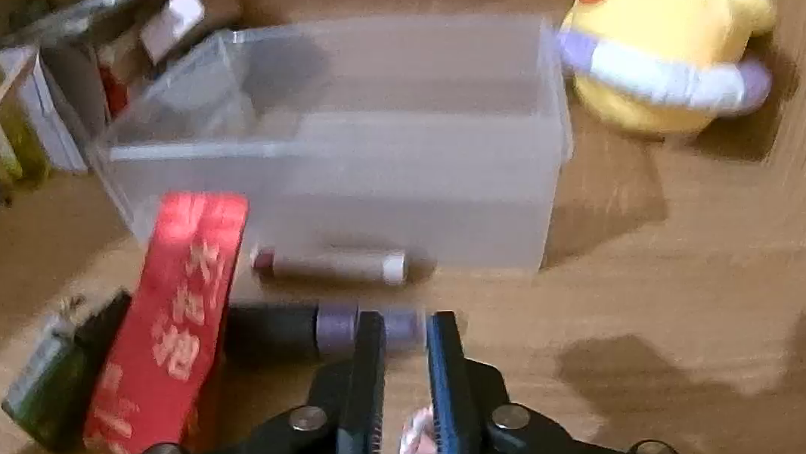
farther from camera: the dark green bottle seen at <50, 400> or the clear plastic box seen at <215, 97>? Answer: clear plastic box
